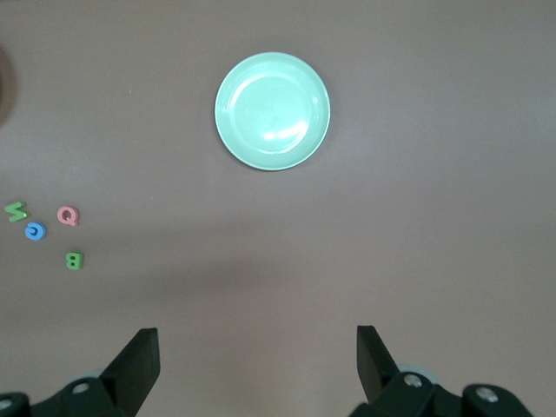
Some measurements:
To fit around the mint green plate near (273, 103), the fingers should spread 19.5 cm.
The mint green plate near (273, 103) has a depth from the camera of 59.0 cm.
